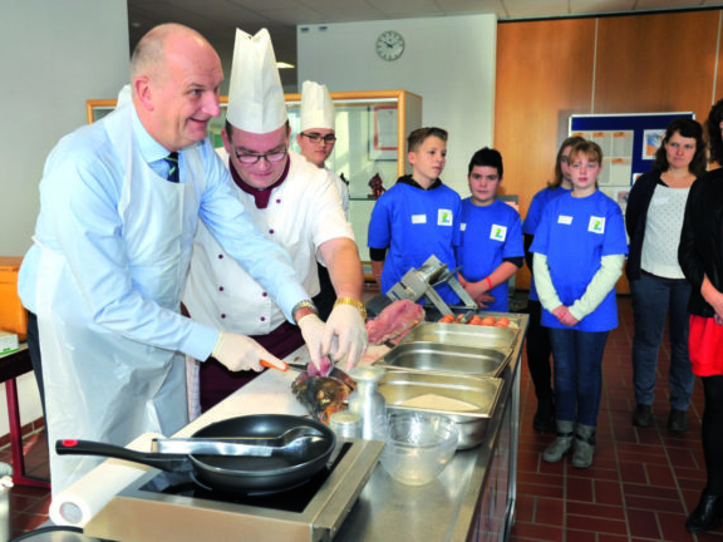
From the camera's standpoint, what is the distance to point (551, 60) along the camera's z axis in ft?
20.1

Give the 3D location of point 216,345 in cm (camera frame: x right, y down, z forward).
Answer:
(-32, 16, 133)

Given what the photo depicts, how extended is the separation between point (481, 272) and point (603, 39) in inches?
165

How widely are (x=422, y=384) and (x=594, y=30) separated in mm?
5662

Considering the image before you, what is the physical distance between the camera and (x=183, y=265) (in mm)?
1626

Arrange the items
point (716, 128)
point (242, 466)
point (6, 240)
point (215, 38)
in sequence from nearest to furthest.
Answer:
point (242, 466), point (716, 128), point (6, 240), point (215, 38)

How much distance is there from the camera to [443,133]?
9.73ft

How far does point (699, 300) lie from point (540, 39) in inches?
185

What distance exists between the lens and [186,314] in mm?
2417

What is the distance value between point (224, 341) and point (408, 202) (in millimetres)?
1762

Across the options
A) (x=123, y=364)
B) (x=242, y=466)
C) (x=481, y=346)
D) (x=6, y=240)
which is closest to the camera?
(x=242, y=466)

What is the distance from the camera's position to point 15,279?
7.72 ft

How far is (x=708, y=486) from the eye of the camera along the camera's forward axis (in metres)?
2.23

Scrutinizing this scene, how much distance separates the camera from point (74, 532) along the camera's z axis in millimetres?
775

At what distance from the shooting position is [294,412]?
1.35 m

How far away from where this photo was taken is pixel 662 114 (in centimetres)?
593

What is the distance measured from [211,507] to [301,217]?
1.25 metres

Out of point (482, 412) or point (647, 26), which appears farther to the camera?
point (647, 26)

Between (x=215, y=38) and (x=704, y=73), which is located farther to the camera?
(x=215, y=38)

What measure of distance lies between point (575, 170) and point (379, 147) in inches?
85.8

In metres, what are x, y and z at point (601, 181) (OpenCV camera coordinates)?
(2.45, -0.91, 6.18)

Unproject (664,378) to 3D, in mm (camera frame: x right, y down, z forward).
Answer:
(1989, 704, 3971)

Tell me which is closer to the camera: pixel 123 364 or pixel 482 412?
pixel 482 412
